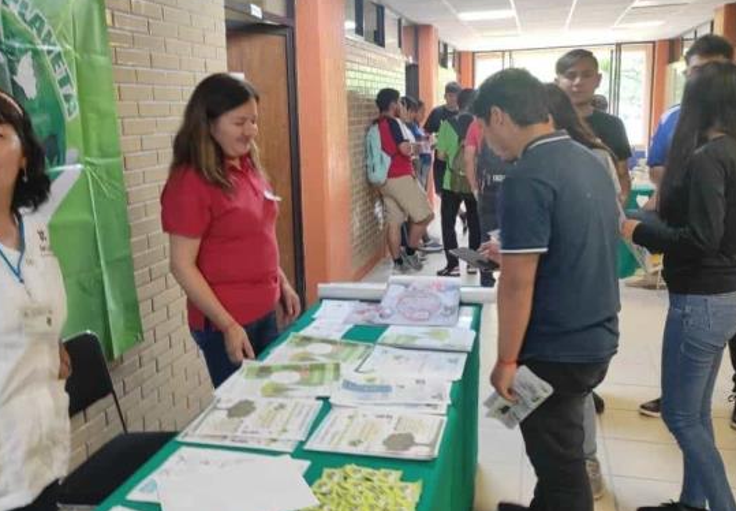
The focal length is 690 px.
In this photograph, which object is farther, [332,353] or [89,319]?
[89,319]

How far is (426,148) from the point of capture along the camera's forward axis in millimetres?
7526

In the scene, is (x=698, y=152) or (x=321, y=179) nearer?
(x=698, y=152)

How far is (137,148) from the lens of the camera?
2.76 metres

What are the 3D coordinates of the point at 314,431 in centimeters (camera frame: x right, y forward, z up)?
(-12, 152, -39)

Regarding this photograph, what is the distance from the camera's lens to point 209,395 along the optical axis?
3417 mm

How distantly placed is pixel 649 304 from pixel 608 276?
3949mm

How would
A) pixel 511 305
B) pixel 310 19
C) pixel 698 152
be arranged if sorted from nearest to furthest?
pixel 511 305 → pixel 698 152 → pixel 310 19

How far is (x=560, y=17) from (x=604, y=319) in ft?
28.2

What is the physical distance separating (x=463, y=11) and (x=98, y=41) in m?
6.80

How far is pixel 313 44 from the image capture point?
4.65 meters

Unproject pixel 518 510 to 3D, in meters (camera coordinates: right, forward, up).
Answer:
(0.53, 2.54, -0.91)

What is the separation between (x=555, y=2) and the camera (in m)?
7.97

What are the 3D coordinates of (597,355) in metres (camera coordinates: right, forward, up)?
(0.58, 1.81, -0.25)

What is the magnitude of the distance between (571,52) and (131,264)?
6.55ft

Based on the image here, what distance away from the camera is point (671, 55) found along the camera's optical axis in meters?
13.6

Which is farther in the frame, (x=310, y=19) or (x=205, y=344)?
(x=310, y=19)

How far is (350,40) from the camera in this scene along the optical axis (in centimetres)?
583

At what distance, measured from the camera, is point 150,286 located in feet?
9.42

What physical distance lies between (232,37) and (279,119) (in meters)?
0.62

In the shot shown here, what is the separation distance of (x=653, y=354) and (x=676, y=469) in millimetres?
1439

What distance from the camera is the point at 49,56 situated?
212 centimetres

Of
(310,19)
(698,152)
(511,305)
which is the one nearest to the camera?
(511,305)
